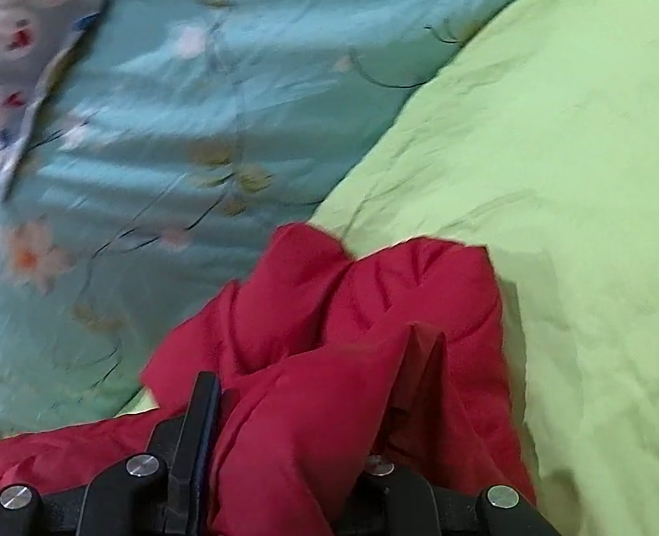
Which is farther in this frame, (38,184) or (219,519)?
(38,184)

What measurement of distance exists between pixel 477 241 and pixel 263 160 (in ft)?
0.669

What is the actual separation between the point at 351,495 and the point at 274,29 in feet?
1.117

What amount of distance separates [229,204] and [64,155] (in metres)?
0.178

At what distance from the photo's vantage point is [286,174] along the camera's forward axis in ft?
1.248

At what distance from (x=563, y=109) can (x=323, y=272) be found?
0.705 feet

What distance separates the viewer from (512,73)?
0.275 m

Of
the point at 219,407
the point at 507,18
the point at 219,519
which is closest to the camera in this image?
the point at 219,519

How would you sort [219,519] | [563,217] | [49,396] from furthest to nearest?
[49,396] > [563,217] > [219,519]

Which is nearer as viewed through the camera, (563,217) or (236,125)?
(563,217)

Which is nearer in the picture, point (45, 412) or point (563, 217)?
point (563, 217)

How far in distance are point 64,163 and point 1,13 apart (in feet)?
0.584

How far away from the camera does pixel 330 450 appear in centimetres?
7.8

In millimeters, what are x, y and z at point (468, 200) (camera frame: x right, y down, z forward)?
(96, -45, 278)

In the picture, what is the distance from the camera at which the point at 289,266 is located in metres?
0.329

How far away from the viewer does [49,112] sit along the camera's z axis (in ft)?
1.098

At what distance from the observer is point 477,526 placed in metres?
0.067

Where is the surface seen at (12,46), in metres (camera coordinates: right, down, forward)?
(-0.296, -0.223, 0.282)

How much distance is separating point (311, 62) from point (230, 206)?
0.159 metres

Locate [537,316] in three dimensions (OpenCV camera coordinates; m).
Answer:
(0.116, 0.025, 0.212)

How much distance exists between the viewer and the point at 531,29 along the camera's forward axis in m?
0.271

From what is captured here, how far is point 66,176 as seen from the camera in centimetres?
35.5

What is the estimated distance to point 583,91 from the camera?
22.4 centimetres
